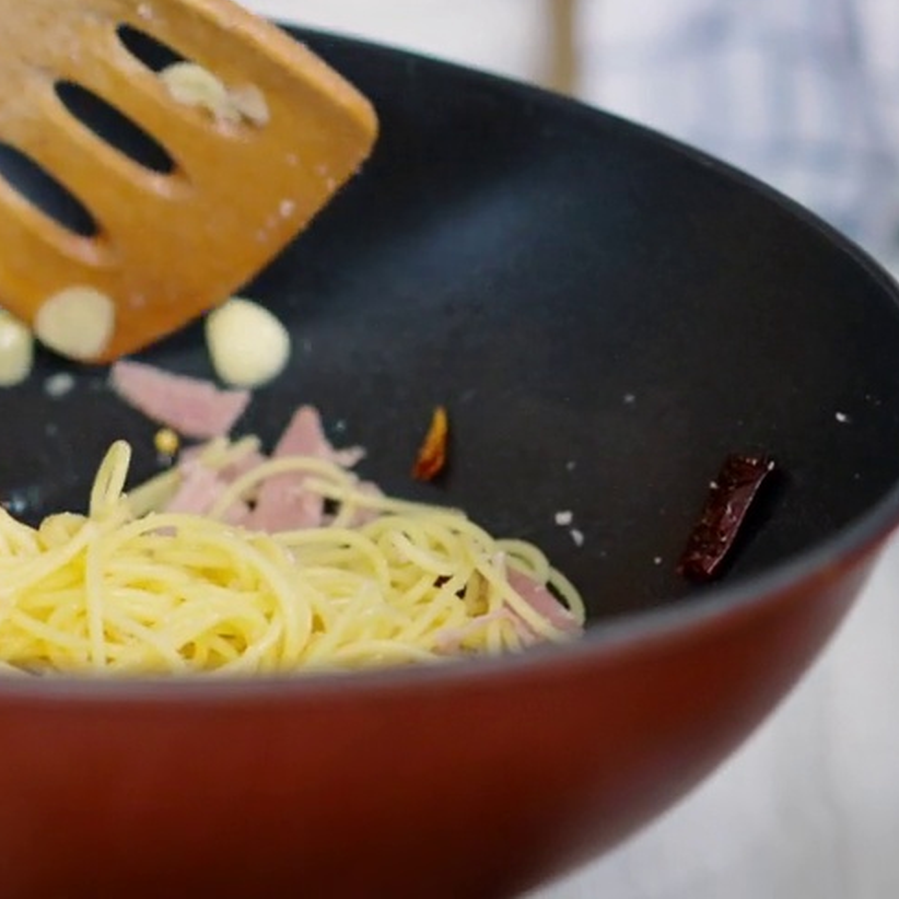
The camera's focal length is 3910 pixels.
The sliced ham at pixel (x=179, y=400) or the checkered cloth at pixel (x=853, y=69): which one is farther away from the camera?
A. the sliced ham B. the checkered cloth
B
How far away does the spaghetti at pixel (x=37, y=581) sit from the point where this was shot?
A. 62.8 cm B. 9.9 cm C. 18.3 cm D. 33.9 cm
A
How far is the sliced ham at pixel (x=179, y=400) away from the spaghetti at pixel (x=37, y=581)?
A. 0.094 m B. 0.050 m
A
